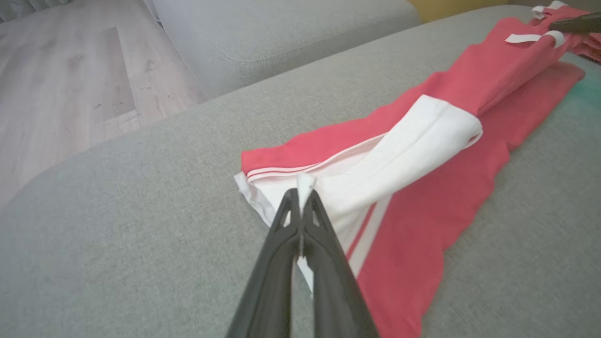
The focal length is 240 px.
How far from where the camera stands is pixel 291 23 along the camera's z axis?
1.739ft

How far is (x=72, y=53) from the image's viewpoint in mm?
1420

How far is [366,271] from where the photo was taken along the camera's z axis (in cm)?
15.9

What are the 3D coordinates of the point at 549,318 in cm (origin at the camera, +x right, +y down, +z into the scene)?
(16.8, 10.0, 14.4)

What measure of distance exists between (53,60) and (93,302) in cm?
196.3

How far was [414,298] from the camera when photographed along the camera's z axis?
146 mm

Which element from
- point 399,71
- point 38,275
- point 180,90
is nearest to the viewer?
point 38,275

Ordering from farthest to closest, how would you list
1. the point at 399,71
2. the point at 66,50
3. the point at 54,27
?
1. the point at 54,27
2. the point at 66,50
3. the point at 399,71

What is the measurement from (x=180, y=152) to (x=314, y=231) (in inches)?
9.13

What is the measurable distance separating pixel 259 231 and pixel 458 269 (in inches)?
5.88

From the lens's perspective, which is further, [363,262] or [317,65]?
[317,65]

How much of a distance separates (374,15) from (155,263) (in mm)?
658

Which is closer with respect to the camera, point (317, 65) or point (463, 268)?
point (463, 268)

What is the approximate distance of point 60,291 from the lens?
173mm

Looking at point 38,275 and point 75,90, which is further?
point 75,90

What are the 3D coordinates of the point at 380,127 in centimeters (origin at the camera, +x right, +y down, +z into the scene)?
(7.1, -3.7, 21.3)

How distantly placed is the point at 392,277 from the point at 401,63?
30.1 cm

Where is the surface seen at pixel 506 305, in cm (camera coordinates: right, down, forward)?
(13.9, 9.2, 14.9)

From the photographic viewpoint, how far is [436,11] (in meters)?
0.648

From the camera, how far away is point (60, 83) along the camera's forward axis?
3.869 ft

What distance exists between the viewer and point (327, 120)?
267 millimetres

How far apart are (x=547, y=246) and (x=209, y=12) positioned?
0.780 m

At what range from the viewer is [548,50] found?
0.246 m
